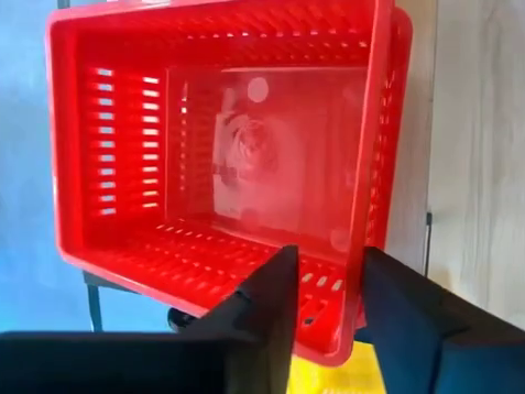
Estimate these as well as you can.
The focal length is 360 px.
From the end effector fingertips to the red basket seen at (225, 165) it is 12.0 centimeters.
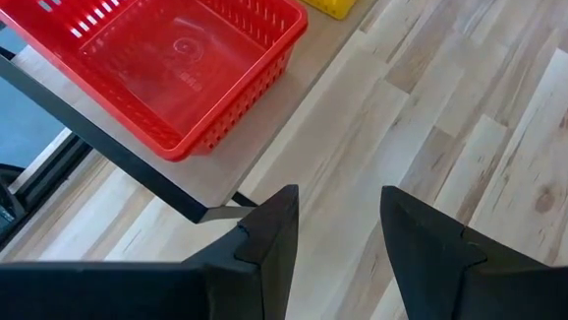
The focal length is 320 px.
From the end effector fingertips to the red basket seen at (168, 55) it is 19.9 centimeters.
